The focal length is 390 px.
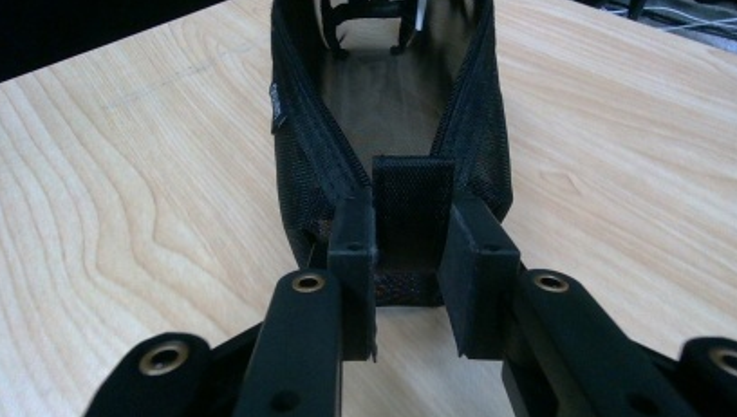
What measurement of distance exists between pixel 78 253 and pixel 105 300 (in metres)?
0.032

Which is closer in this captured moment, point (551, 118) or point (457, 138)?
point (457, 138)

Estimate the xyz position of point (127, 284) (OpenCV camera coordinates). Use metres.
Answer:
(-0.102, 0.032, 0.165)

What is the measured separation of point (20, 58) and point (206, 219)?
31.0cm

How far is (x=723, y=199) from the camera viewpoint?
18.8 centimetres

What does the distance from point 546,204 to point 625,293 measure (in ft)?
0.166

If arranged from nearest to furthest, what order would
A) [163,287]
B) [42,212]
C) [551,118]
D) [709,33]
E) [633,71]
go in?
1. [163,287]
2. [42,212]
3. [551,118]
4. [633,71]
5. [709,33]

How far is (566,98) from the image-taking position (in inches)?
9.48

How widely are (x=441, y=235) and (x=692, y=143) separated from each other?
0.204 m

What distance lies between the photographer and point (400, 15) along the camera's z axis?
0.258 metres

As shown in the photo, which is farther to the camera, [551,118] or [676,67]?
[676,67]

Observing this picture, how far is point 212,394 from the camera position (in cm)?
6.1

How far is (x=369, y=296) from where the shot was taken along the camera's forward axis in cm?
7.5

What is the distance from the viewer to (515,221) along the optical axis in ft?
0.598

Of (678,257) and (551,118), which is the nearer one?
(678,257)

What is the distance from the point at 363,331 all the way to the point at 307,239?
0.114 feet

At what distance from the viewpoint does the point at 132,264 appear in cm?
17.2

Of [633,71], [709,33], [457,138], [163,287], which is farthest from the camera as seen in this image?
[709,33]

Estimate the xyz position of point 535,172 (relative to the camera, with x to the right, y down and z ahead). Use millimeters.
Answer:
(86, -19, 201)

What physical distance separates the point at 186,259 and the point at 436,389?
117 mm

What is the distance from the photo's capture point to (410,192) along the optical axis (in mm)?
89

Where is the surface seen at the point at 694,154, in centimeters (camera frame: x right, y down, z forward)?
(17.4, -2.9, 20.8)

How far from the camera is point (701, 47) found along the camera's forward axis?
0.274m
